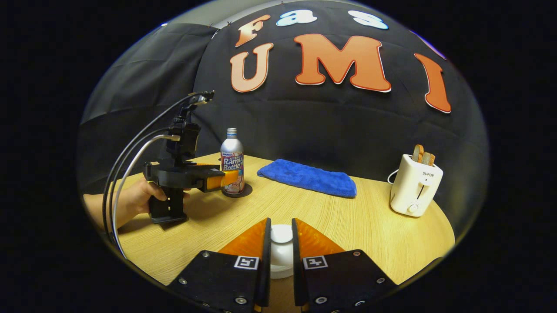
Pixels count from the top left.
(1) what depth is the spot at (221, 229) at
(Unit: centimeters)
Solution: It's about 23.4 cm away.
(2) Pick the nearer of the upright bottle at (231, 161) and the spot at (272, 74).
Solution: It's the upright bottle at (231, 161).
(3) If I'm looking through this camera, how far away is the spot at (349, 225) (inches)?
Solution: I'd estimate 10.0 in.
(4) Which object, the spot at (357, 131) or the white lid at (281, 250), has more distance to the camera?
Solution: Looks like the spot at (357, 131).
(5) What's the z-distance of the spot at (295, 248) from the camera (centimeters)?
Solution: Looks like 8.9 cm.
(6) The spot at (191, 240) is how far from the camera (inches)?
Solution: 7.2 in from the camera.
